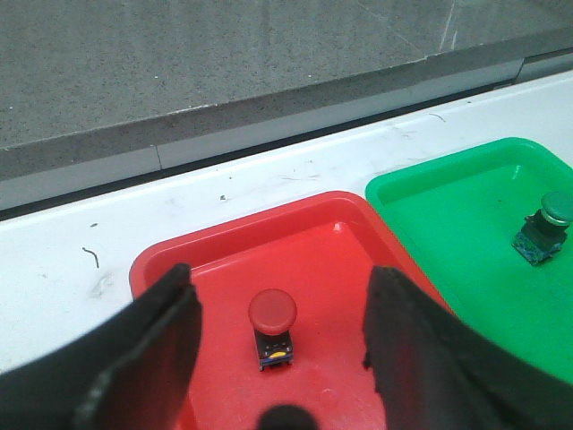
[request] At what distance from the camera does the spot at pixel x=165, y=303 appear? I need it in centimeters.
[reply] 9 cm.
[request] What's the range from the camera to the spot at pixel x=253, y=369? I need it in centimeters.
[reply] 39 cm.
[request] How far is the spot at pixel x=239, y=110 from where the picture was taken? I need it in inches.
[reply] 21 in.
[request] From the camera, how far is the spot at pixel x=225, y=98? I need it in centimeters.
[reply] 52 cm.
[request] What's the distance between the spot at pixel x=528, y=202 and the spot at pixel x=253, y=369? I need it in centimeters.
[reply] 39 cm.
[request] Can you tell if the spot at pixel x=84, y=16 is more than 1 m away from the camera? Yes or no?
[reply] No.
